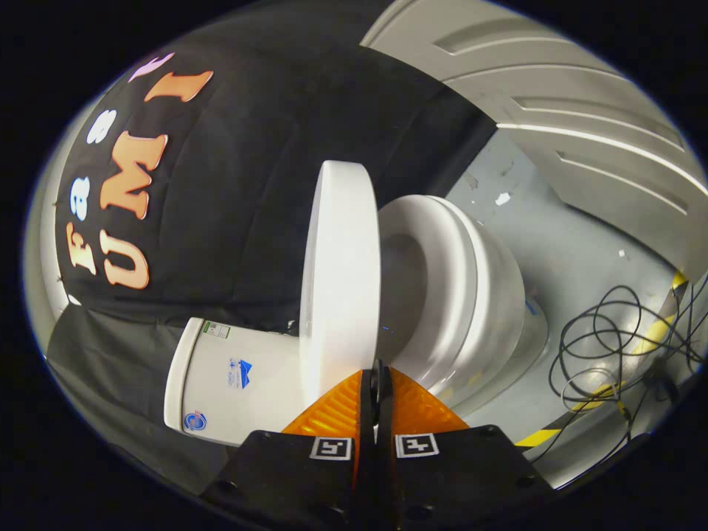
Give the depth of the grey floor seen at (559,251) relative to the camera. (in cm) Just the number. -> 44.7
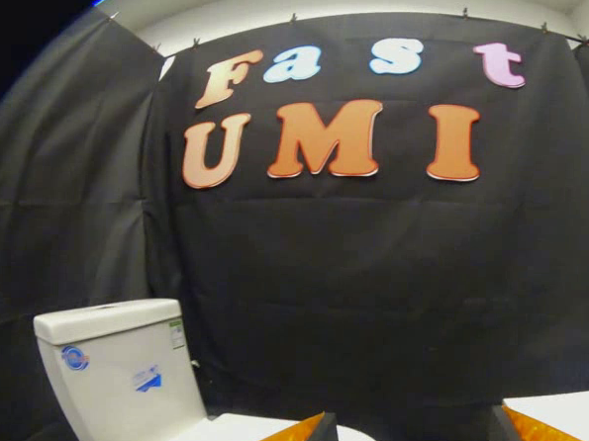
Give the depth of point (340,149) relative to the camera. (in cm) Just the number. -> 124.2
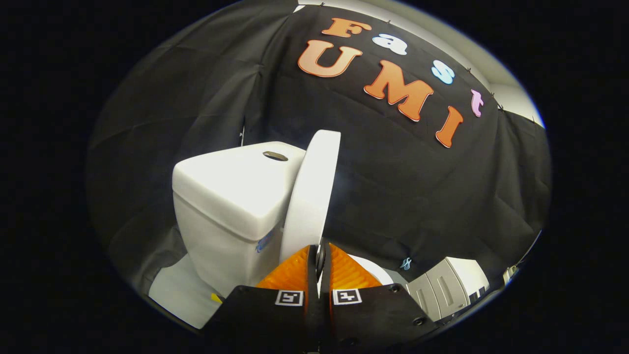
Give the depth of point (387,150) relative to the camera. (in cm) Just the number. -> 98.5
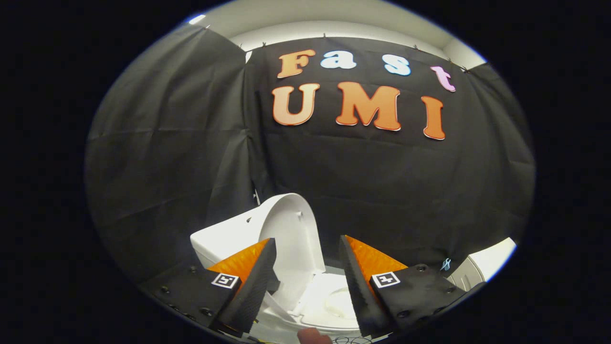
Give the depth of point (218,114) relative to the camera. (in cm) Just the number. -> 94.8
